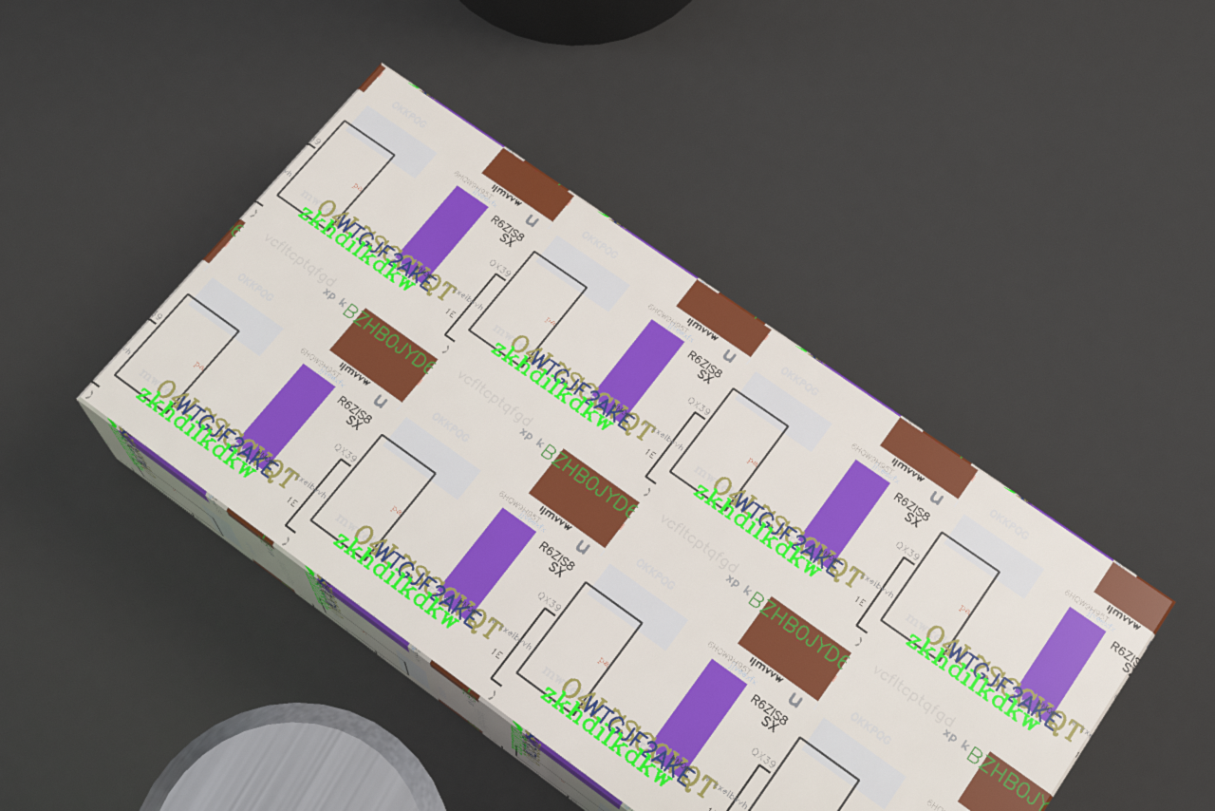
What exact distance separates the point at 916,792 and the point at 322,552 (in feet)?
0.459

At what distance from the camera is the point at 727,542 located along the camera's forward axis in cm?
40.4

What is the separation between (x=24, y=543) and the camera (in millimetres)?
442

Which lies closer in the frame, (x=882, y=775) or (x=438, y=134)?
(x=882, y=775)

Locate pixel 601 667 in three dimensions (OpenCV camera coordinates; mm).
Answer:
(-1, 57, 393)

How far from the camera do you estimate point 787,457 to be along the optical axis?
412 millimetres

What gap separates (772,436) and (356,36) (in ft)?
0.570

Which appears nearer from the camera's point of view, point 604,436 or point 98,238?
point 604,436

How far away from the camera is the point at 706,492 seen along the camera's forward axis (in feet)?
1.338

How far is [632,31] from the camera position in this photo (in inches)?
19.57

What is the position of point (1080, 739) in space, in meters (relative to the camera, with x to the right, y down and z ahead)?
(0.103, 0.073, 0.392)

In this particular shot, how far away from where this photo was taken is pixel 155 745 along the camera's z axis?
1.400 ft

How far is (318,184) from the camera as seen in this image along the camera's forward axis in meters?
0.430

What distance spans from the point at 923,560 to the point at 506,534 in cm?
9.4

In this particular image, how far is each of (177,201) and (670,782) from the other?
0.207 m

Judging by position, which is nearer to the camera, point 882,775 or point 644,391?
point 882,775

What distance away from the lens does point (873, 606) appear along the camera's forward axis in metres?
0.400
